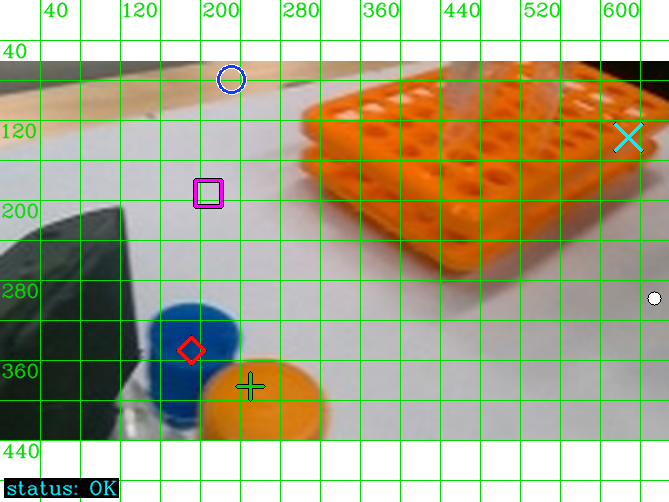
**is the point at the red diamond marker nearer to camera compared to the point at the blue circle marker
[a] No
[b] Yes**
[b] Yes

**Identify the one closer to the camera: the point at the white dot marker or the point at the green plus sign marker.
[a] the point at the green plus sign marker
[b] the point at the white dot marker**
[a] the point at the green plus sign marker

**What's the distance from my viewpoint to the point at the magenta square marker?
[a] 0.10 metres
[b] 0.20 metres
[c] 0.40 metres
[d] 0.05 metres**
[c] 0.40 metres

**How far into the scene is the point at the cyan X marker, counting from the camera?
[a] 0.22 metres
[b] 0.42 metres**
[b] 0.42 metres

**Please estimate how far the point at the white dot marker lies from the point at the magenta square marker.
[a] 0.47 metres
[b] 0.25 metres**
[b] 0.25 metres

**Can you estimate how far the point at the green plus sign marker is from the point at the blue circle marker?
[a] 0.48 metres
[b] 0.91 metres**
[a] 0.48 metres

